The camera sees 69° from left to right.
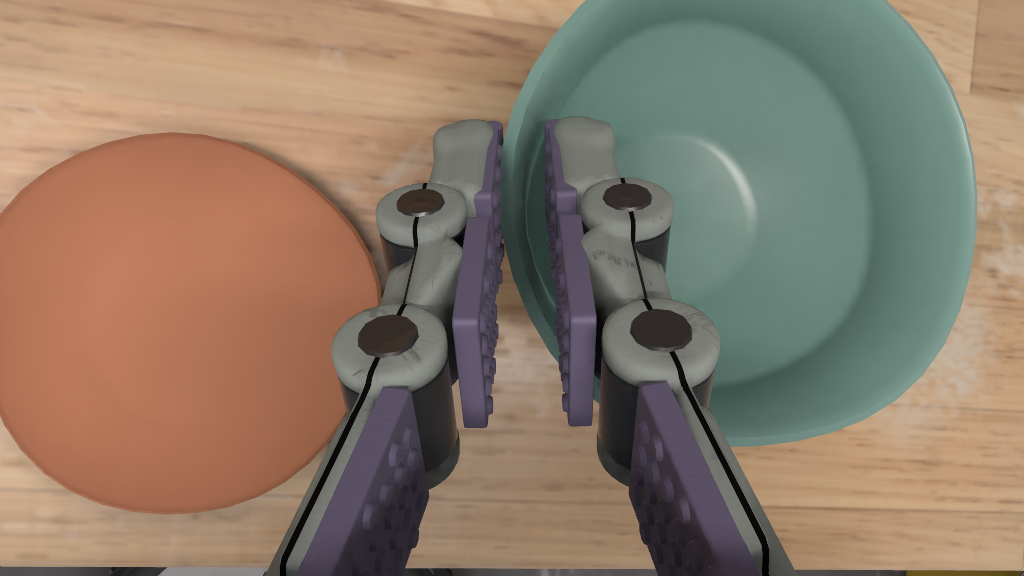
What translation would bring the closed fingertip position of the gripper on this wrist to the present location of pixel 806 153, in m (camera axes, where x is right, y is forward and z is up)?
(0.070, 0.046, 0.020)

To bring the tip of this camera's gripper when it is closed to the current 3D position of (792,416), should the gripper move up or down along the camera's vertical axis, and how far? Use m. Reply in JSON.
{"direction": "down", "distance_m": 0.040}

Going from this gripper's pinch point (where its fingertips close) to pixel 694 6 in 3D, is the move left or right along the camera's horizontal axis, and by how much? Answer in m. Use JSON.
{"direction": "right", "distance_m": 0.038}

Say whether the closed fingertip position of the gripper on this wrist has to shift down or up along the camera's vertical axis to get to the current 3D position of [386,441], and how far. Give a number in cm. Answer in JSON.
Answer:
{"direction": "down", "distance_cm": 3.1}

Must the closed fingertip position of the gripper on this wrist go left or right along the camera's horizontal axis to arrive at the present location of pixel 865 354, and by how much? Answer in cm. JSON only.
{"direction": "right", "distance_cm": 7.6}

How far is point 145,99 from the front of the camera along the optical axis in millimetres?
238

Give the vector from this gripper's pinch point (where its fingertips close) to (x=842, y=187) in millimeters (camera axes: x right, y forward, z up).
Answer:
(78, 43, 11)

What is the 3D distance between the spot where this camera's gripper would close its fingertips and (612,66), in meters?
0.053

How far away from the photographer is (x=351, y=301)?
241 mm

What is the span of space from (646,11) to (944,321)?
3.58 inches

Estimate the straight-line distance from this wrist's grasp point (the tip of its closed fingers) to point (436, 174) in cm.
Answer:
1.9

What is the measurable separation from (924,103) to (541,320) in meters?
0.097

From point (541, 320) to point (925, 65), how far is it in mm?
99

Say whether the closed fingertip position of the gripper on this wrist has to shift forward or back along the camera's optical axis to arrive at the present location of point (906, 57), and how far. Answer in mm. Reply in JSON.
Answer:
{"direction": "forward", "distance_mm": 20}

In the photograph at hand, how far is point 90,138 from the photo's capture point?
0.235 m

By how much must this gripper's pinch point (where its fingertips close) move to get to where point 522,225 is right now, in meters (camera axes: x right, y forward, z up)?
(0.000, 0.002, -0.002)

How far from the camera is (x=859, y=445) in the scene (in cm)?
29.5

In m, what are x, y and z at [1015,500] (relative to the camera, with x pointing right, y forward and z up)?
(0.209, 0.311, -0.088)

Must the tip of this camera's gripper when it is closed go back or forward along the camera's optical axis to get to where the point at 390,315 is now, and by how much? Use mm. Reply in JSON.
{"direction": "back", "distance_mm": 40}

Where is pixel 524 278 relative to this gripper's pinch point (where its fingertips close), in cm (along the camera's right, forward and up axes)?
(0.0, 0.1, -1.2)
